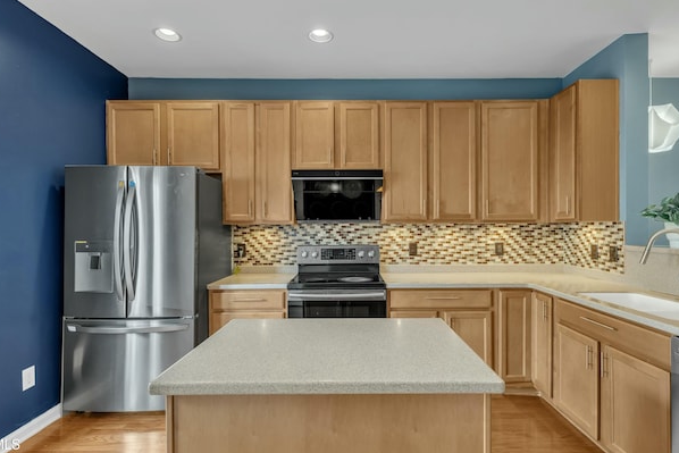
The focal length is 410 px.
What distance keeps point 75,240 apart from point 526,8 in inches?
133

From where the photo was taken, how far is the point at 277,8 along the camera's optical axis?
255cm

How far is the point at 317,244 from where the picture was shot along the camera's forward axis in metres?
3.80

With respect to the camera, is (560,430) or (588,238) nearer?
(560,430)

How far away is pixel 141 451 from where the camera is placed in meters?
2.49

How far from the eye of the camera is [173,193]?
9.72 feet

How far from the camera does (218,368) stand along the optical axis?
123cm

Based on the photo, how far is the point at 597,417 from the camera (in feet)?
7.68

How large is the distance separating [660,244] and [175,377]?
10.8 feet

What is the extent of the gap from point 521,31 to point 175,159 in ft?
9.45

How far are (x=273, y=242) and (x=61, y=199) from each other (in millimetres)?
1663

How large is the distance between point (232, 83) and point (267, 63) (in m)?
0.54

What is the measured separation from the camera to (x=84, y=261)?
2886 mm

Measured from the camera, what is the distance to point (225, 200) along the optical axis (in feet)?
11.5

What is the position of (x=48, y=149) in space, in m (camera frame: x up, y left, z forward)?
(0.54, 2.02, 2.84)

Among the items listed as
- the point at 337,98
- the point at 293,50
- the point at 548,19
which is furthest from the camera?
the point at 337,98

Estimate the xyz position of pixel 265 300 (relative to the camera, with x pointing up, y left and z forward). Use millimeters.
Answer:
(-585, 588, 3231)

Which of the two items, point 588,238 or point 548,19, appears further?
point 588,238

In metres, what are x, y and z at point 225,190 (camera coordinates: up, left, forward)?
(0.31, 0.98, 3.50)

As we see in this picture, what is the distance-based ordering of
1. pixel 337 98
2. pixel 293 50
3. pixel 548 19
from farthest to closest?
pixel 337 98 > pixel 293 50 > pixel 548 19

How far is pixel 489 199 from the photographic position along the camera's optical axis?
3496 millimetres

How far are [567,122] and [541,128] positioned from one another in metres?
0.31
